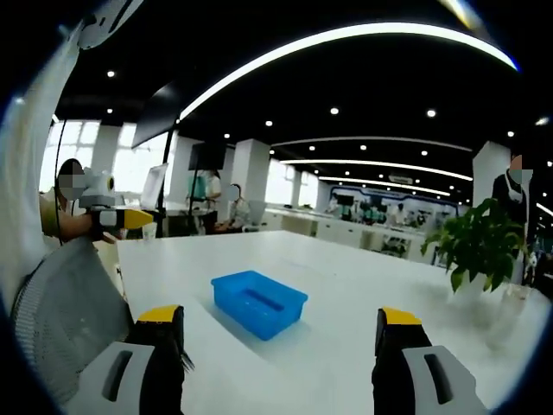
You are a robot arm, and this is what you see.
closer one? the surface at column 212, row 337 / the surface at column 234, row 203 The surface at column 212, row 337
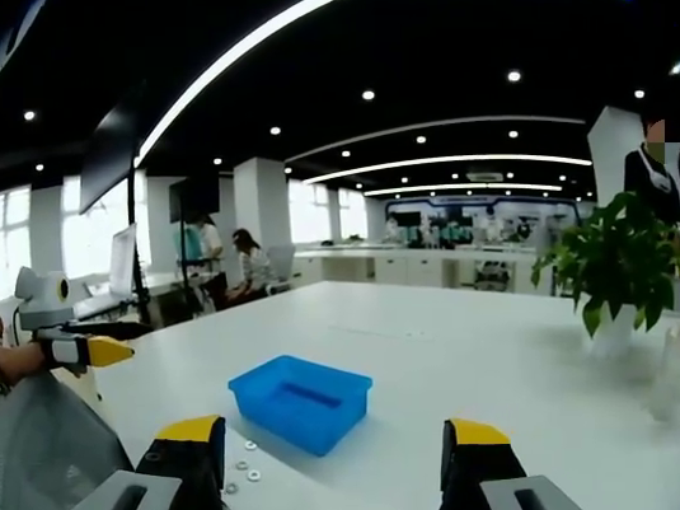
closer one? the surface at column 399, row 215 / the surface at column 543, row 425 The surface at column 543, row 425
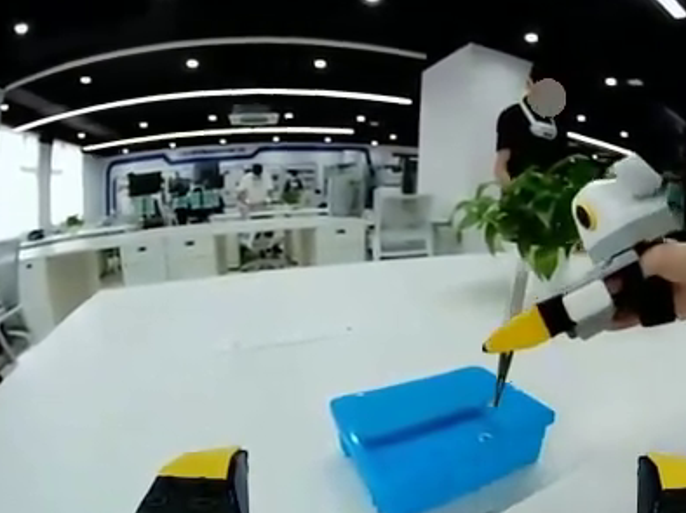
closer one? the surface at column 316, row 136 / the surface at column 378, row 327 The surface at column 378, row 327
